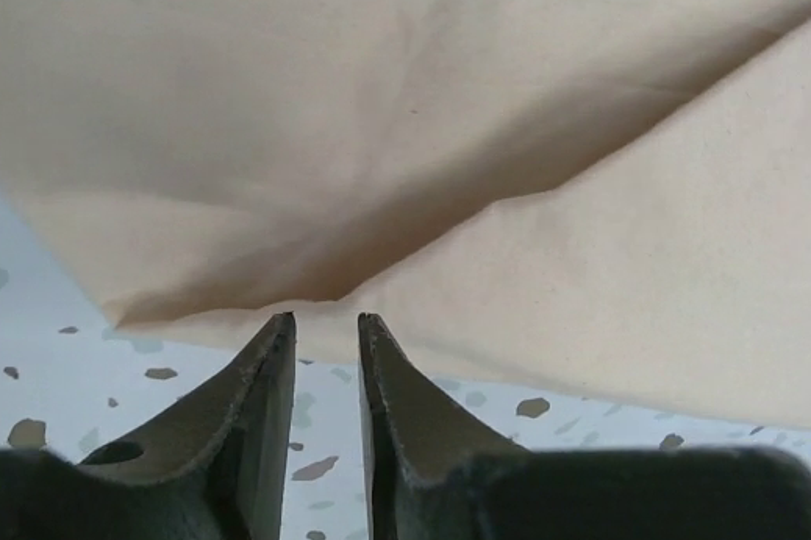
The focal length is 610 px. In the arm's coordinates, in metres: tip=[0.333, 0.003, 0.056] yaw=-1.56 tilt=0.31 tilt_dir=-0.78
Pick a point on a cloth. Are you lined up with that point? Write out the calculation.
Cloth: pixel (332, 77)
Going straight down, the gripper lands at: (301, 217)
Gap right in the image ≈ 0.009 m
Gap up in the image ≈ 0.044 m
Image right, in the arm's axes = (cos(yaw), sin(yaw)) = (cos(-1.56), sin(-1.56)) = (0.011, -1.000)
Image up, in the arm's axes = (-sin(yaw), cos(yaw)) = (1.000, 0.011)
Move = gap right × image right + gap up × image up = 0.009 × (0.011, -1.000) + 0.044 × (1.000, 0.011) = (0.044, -0.009) m
Goal = tip + move = (0.333, 0.003) + (0.044, -0.009) = (0.377, -0.006) m
Length of the move = √(0.044² + (-0.009)²) = 0.045 m
Lined up (within 0.02 m)? 0.045 ≥ 0.02, so no
